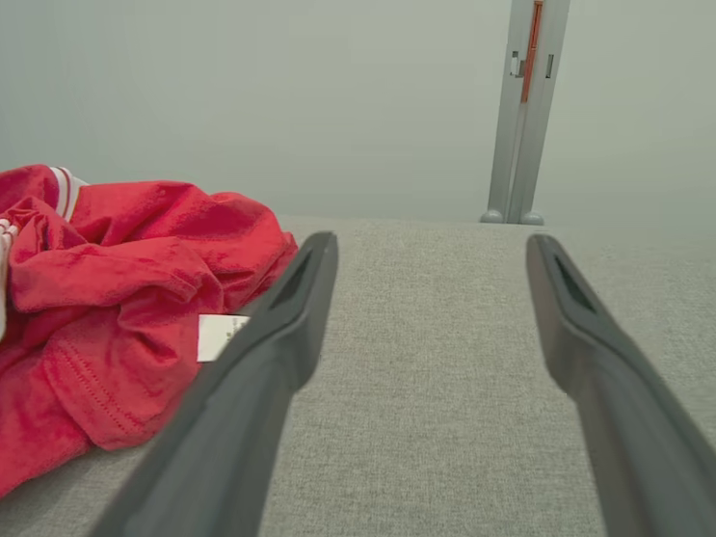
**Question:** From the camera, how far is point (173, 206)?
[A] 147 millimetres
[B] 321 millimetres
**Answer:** [B] 321 millimetres

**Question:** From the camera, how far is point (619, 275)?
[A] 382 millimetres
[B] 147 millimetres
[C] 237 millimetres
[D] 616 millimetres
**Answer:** [A] 382 millimetres

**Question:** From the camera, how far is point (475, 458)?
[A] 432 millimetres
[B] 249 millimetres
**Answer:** [B] 249 millimetres

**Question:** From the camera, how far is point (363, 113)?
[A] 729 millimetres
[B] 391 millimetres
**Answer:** [A] 729 millimetres

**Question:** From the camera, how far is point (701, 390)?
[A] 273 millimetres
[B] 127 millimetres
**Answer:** [A] 273 millimetres

